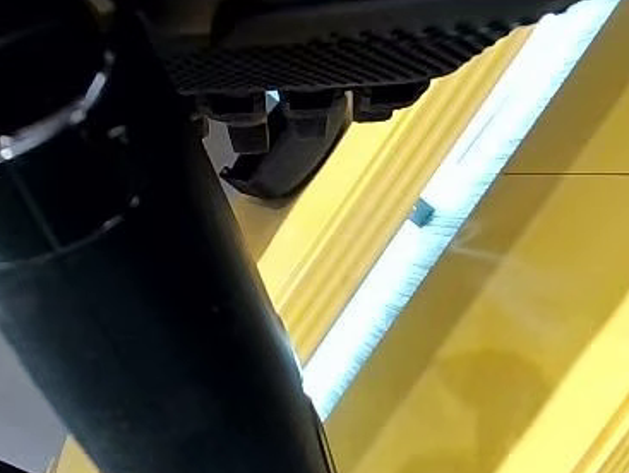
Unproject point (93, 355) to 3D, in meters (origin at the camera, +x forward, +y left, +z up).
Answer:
(0.067, 0.030, -0.016)

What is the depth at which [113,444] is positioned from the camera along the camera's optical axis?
75 mm

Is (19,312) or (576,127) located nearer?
(19,312)

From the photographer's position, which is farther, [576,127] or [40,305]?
[576,127]

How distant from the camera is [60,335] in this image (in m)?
0.065

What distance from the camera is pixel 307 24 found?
65 millimetres

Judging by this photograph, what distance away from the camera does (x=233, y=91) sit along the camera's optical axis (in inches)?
3.41

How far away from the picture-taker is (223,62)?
0.240ft

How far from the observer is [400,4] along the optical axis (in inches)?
2.42

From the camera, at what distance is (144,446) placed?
0.075m

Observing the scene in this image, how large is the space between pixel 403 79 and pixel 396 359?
2.674 feet

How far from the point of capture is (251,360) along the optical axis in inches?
3.06

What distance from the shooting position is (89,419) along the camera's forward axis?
0.073 meters

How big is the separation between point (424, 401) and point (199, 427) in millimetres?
734

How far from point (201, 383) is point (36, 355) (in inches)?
0.92

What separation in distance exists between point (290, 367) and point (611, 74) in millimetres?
952

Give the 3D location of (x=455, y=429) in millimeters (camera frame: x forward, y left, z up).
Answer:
(687, -184, -254)

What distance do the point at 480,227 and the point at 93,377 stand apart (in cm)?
88.5

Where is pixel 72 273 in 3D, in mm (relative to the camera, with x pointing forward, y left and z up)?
(62, 30, -4)

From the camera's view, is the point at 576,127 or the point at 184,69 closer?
the point at 184,69
